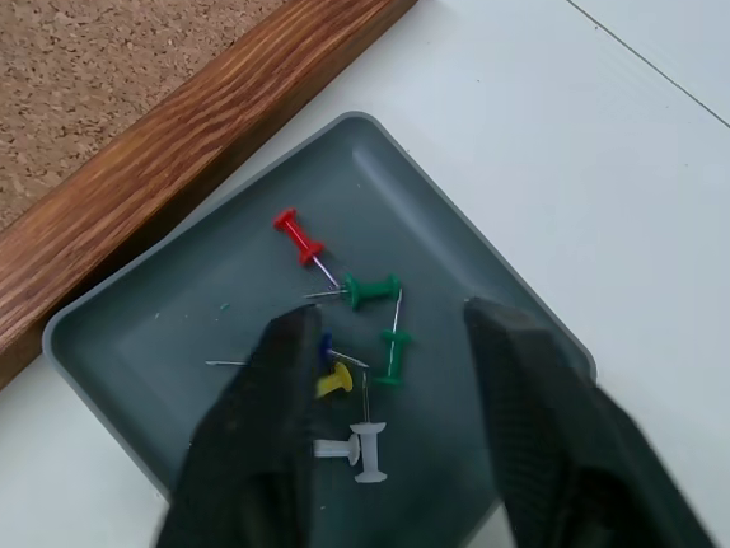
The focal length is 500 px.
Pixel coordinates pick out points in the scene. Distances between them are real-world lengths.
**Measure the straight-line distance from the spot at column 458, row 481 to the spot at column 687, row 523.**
2.7 inches.

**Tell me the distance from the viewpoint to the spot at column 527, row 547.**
2.8 inches.

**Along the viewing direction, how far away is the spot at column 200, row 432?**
2.6 inches.

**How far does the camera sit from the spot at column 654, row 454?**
2.6 inches.

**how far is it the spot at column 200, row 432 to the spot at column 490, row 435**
1.8 inches.

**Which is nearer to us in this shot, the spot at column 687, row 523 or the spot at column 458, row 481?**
The spot at column 687, row 523.

